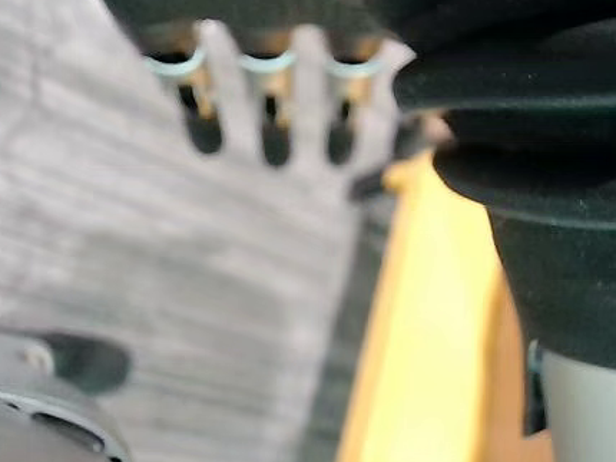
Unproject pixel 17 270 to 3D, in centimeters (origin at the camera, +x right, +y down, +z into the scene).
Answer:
(-33.1, 4.5, 47.9)

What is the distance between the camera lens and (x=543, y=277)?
0.240 feet

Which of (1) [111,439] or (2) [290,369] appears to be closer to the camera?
(1) [111,439]

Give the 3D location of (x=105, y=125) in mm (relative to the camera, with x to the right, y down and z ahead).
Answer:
(-262, -135, 555)

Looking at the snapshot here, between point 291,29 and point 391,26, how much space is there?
1.31 inches

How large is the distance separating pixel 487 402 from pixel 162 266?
1.455 ft

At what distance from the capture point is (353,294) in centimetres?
71.6

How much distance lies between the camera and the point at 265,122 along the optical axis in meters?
0.158

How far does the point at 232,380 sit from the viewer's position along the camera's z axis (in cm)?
58.7

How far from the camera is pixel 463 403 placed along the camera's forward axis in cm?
51.7

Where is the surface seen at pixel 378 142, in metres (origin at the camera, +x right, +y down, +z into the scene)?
(0.126, -0.157, 0.797)

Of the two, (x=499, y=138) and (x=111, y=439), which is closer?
(x=499, y=138)

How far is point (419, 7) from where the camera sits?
0.069 metres

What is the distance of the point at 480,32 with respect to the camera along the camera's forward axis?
0.063 m

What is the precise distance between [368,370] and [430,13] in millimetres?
485

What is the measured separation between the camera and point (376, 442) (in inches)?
17.89

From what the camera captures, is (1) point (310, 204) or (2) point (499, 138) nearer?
(2) point (499, 138)

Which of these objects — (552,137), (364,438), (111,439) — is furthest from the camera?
(364,438)

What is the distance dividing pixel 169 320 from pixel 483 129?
545 millimetres

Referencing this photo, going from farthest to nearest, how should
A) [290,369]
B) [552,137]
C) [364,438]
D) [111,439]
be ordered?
[290,369] > [364,438] > [111,439] > [552,137]

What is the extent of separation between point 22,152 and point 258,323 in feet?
1.206

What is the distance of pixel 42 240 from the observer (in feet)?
1.631

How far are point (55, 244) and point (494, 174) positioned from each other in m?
0.546
